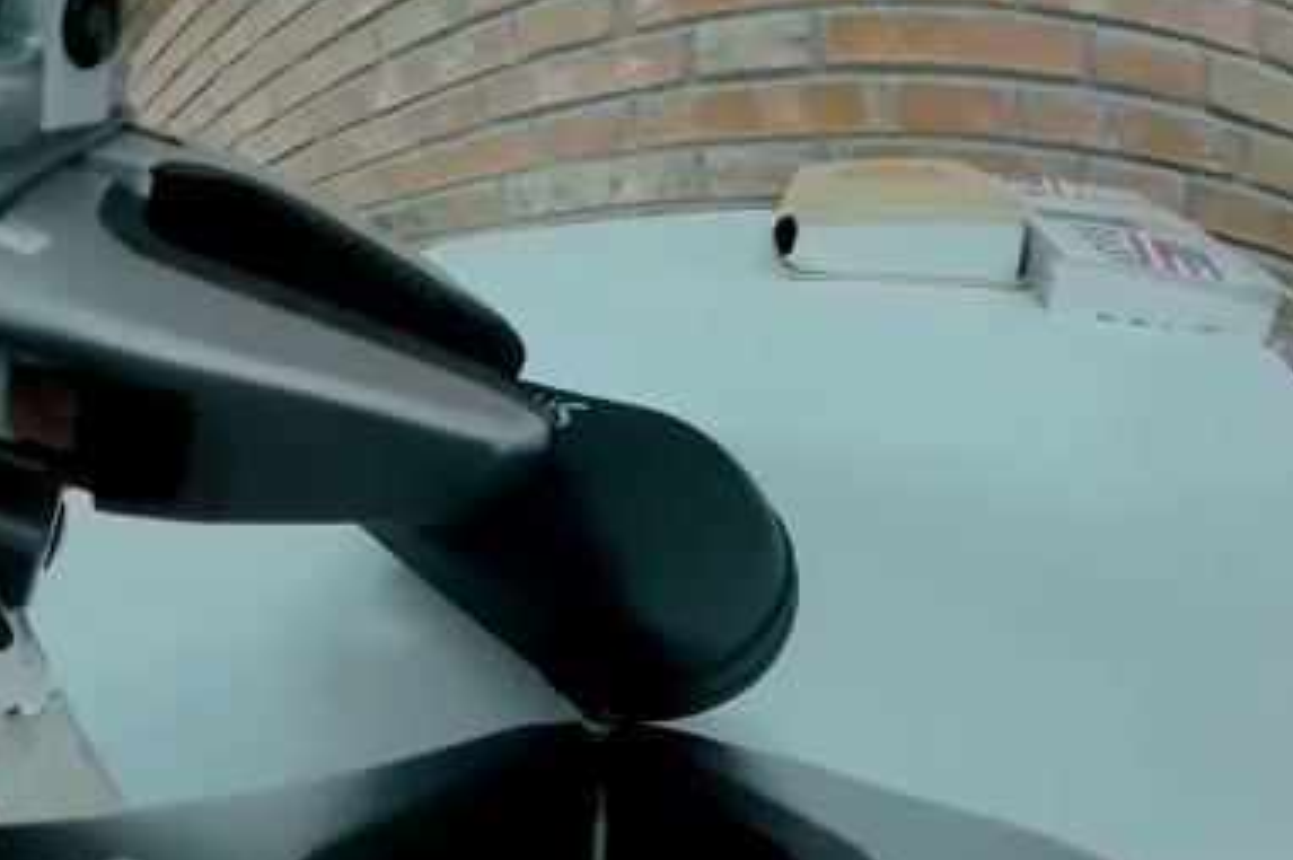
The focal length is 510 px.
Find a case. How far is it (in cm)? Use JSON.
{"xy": [641, 553], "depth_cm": 9.4}
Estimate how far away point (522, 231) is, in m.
0.579
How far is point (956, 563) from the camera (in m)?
0.134
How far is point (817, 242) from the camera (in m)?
0.290
